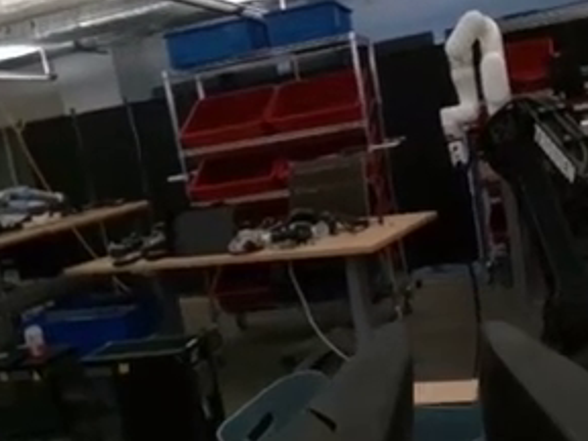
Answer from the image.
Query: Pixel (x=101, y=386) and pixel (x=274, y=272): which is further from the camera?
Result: pixel (x=274, y=272)
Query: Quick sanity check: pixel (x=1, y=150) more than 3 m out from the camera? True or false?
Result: true
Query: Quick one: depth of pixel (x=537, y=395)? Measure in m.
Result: about 0.07 m
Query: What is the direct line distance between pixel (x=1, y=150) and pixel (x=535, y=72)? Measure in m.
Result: about 4.11 m
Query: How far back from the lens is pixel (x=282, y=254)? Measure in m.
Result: about 2.73 m
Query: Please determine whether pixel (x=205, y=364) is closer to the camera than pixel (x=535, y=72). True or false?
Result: true
